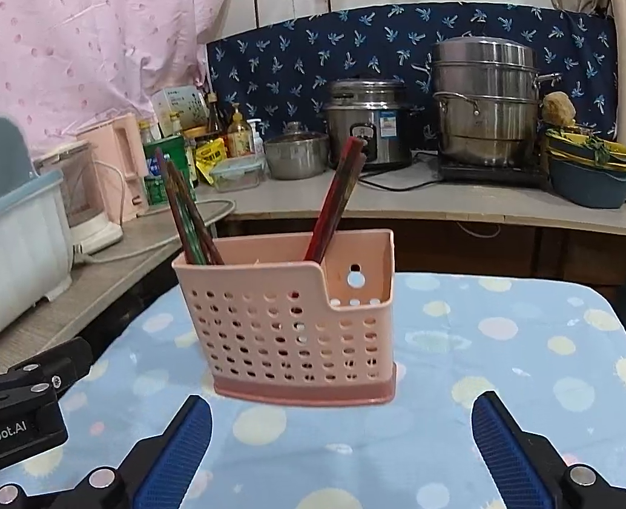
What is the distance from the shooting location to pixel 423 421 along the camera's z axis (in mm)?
292

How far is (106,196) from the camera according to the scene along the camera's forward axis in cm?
72.7

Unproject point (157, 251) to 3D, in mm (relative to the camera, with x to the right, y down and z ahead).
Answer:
(-262, -11, 594)

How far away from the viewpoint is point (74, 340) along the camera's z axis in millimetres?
149

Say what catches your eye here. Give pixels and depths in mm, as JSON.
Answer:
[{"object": "holder", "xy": [298, 319], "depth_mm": 297}]

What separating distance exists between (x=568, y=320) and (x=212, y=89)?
54.91 inches

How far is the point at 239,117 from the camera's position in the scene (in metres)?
1.186

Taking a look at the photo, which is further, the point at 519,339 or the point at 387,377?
the point at 519,339

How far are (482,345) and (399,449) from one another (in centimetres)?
16.4

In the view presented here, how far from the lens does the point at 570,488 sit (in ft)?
0.178

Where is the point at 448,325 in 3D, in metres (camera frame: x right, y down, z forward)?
(0.158, 0.081, 0.413)

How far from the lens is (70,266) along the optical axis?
0.519m

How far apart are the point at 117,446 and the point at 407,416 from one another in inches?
11.25

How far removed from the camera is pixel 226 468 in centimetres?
27.4

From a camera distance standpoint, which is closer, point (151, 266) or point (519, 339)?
point (519, 339)

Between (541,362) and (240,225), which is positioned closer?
(541,362)

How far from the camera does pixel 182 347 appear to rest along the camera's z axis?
17.49 inches

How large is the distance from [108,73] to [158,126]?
32.1 cm
